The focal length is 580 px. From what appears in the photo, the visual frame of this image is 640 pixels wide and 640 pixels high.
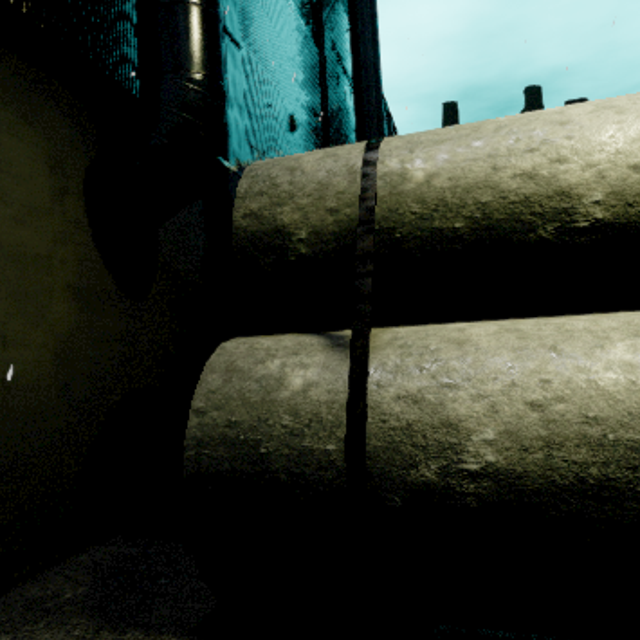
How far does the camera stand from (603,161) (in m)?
4.19

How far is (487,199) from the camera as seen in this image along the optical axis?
171 inches

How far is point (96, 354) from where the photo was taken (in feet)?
20.4

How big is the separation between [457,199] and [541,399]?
1702mm

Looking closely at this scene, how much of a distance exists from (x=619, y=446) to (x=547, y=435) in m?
0.34

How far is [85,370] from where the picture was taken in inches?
237

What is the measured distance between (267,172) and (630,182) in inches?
108

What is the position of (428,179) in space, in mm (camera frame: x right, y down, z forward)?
(790, -1067, 4508)

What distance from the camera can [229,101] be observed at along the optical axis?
33.0ft

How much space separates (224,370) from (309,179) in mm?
1808

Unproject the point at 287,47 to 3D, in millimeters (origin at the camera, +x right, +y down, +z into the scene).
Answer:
(-902, -6850, 14622)

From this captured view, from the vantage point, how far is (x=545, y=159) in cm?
432

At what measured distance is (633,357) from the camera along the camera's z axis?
3423 mm

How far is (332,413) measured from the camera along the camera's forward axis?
11.9 feet

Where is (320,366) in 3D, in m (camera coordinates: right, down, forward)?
(-0.02, 0.32, 3.90)

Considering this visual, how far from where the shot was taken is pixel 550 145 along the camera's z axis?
4369 millimetres

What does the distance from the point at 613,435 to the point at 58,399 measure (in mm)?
4804

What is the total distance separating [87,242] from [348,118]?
17607 millimetres
